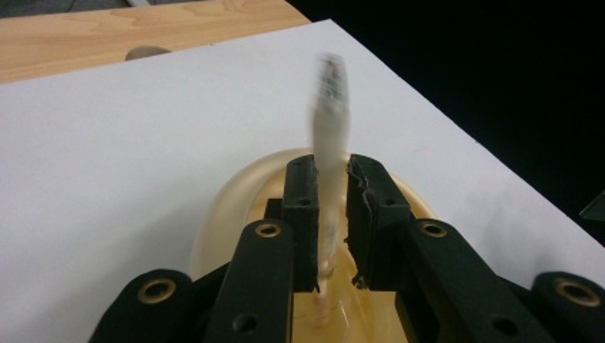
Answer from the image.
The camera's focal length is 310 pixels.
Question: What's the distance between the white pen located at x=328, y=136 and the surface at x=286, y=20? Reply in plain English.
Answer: Straight-line distance, the white pen located at x=328, y=136 to the surface at x=286, y=20: 38.5 centimeters.

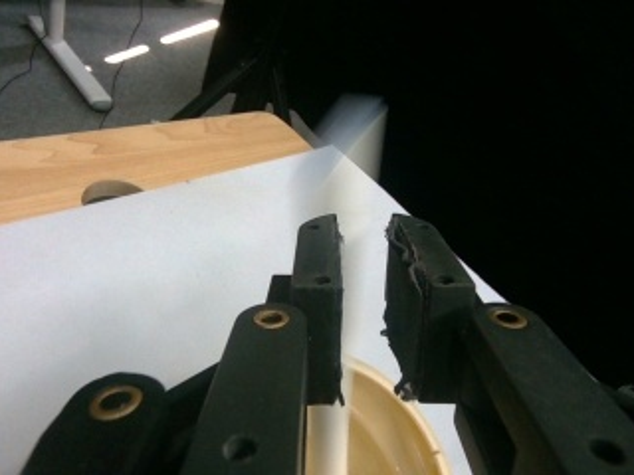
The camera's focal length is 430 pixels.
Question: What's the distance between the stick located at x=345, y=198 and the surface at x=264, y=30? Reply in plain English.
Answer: Straight-line distance, the stick located at x=345, y=198 to the surface at x=264, y=30: 98.1 centimeters.

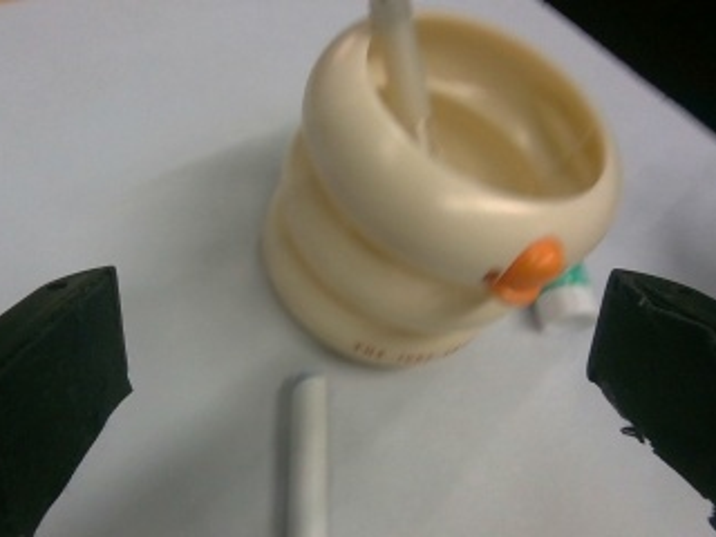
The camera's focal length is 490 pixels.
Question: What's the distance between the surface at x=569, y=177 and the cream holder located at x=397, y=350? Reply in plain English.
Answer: Straight-line distance, the surface at x=569, y=177 to the cream holder located at x=397, y=350: 8.4 centimeters.

